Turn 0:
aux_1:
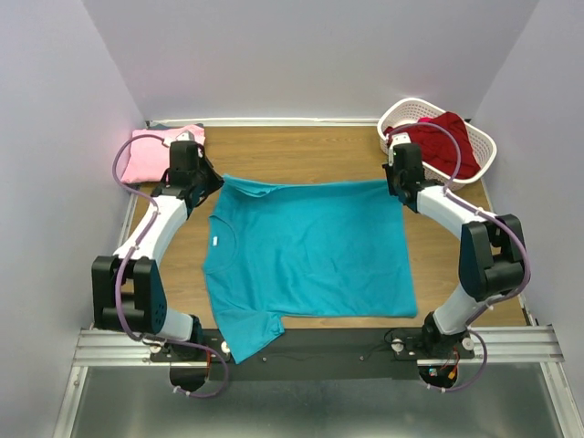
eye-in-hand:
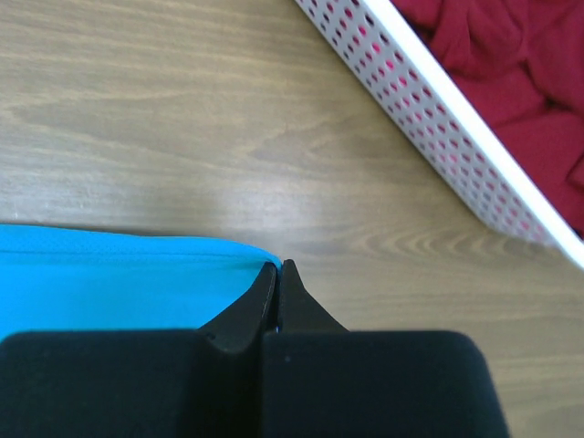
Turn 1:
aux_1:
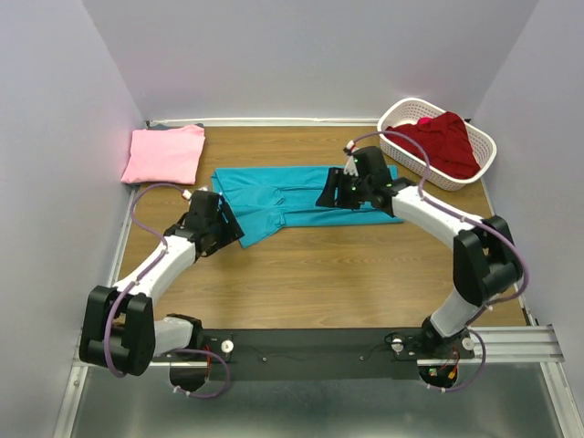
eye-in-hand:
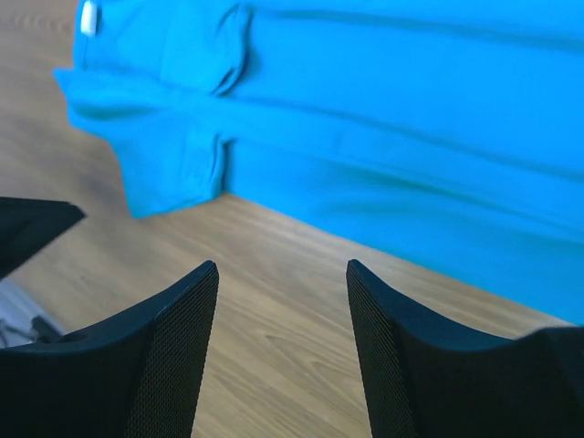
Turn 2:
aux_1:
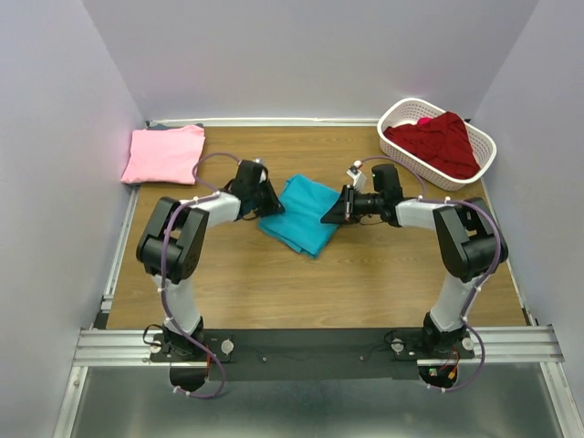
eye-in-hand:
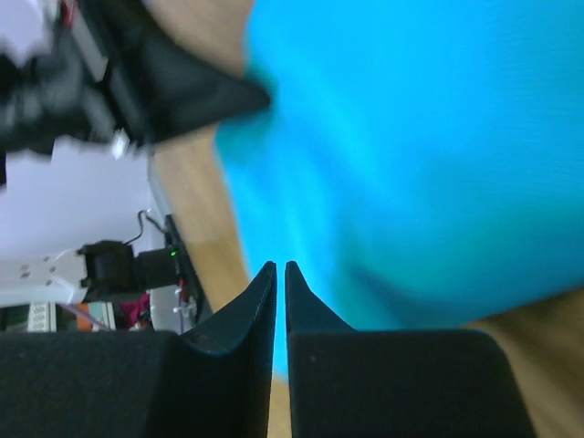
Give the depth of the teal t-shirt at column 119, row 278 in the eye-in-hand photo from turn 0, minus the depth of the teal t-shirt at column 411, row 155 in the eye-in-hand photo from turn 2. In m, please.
0.064 m
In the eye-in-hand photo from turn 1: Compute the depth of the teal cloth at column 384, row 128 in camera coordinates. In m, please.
0.225 m
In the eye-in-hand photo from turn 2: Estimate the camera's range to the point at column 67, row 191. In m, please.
0.710 m
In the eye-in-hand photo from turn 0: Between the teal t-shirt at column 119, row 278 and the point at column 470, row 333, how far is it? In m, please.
0.251 m
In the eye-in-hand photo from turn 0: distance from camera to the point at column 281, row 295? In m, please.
0.104 m
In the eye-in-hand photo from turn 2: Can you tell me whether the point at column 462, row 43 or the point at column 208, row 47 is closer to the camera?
the point at column 462, row 43
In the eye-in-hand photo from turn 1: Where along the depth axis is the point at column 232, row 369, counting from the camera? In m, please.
0.329 m
